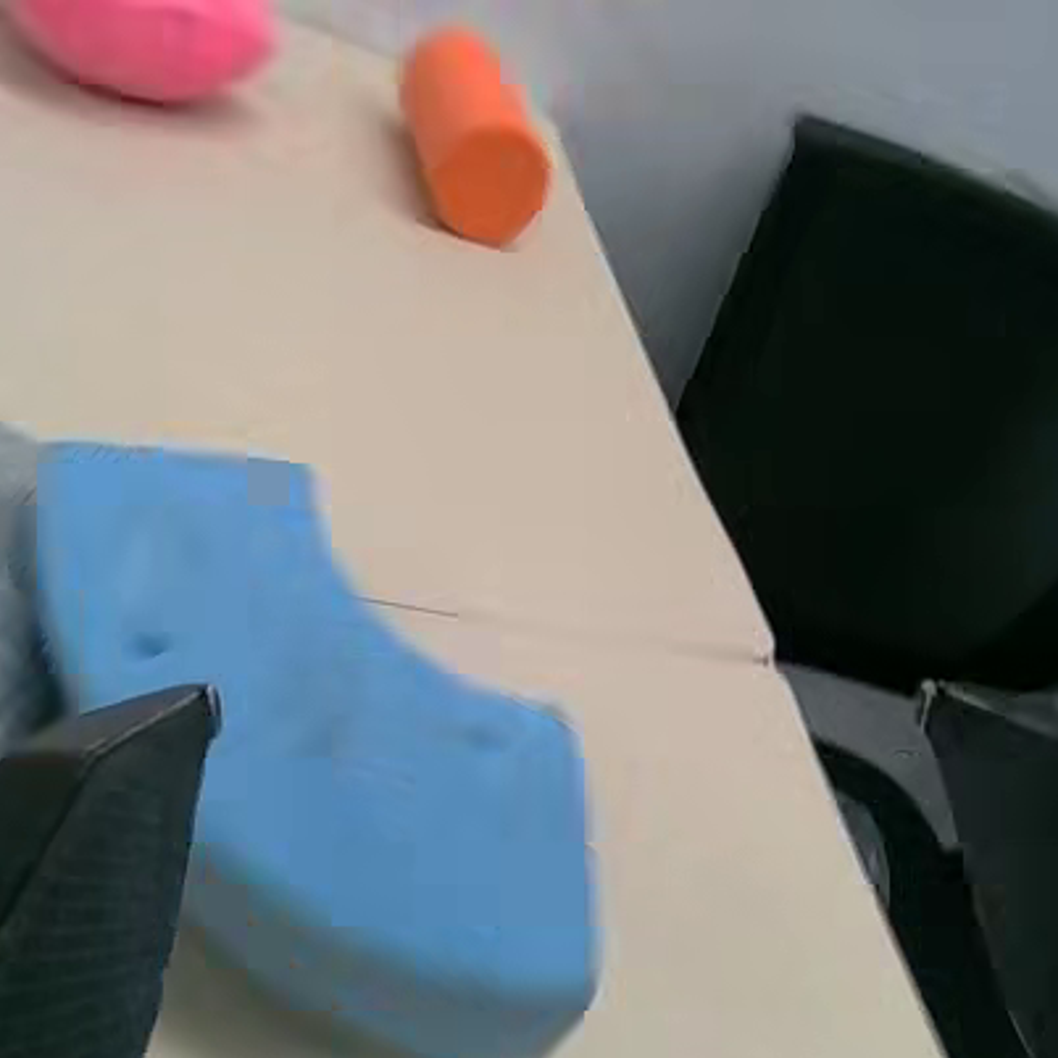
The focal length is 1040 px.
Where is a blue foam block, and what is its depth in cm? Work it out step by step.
Position in the image: (390, 817)
Edge pixels: (39, 490), (577, 1017)
Size in pixels = sqrt((577 - 39)^2 + (1017 - 490)^2) = 753 px
True size: about 12.0 cm
Distance = focal length * true size / size in pixels = 1040 * 12.0 / 753 = 16.6 cm
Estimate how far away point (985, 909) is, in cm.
9.1
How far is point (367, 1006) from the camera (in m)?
0.152
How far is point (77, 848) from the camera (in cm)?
6.9
